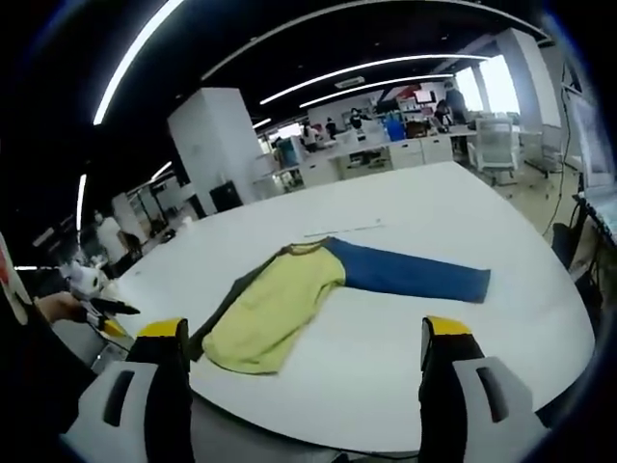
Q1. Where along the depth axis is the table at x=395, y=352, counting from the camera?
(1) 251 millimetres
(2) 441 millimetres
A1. 1

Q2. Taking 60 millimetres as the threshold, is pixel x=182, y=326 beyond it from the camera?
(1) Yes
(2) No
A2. 1

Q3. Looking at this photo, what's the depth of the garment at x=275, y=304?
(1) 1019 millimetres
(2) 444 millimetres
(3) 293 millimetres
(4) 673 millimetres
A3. 2

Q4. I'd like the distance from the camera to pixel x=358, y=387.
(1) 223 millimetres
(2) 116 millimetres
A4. 1

